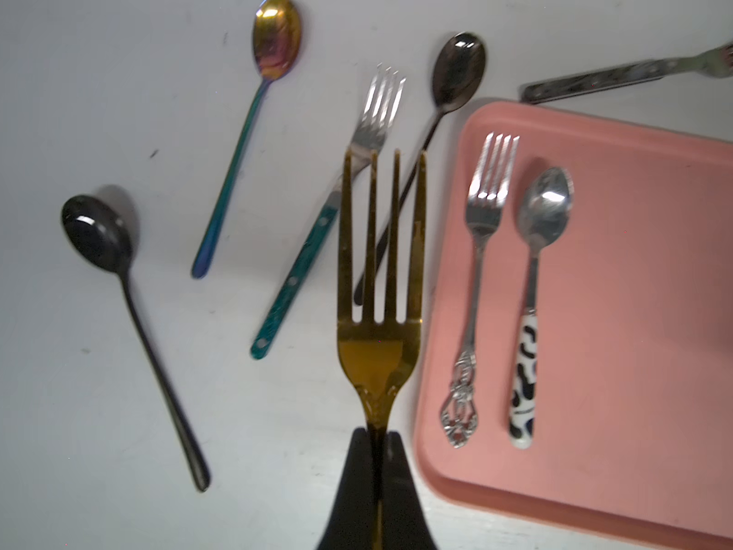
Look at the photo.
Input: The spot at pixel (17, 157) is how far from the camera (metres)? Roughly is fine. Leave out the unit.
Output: 0.25
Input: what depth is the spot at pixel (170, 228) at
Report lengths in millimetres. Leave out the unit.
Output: 241
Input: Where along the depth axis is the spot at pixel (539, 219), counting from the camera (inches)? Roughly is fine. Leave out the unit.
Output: 9
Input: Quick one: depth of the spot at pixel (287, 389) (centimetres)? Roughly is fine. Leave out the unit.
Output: 23
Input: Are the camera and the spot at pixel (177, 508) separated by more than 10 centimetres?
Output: yes
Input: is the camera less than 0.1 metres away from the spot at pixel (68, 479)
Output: no
